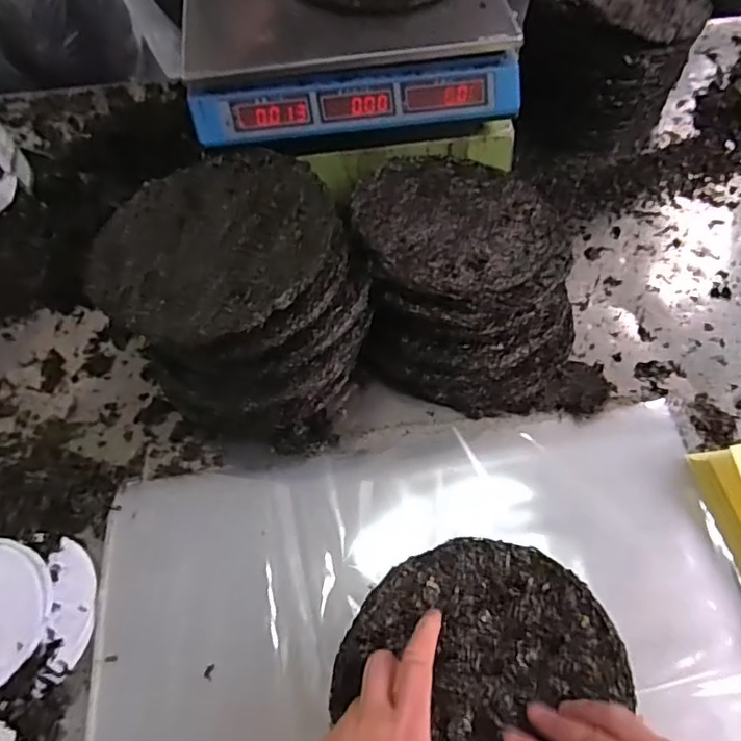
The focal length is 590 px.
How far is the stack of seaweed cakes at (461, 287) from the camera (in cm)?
59.7
